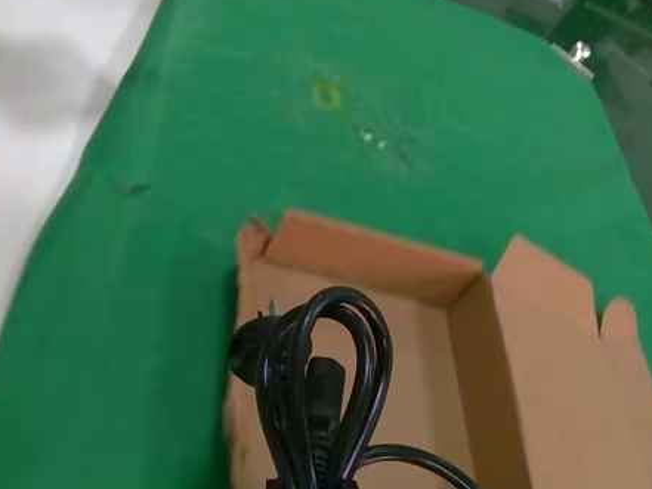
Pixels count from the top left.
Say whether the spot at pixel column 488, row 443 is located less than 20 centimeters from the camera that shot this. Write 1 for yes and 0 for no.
0
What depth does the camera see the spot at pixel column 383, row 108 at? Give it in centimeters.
65 centimeters.
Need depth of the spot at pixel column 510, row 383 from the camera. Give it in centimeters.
43 centimeters.
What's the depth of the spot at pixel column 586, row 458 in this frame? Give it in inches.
17 inches.
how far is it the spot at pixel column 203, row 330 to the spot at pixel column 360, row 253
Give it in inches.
5 inches.
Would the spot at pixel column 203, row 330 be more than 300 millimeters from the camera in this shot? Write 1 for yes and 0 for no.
1
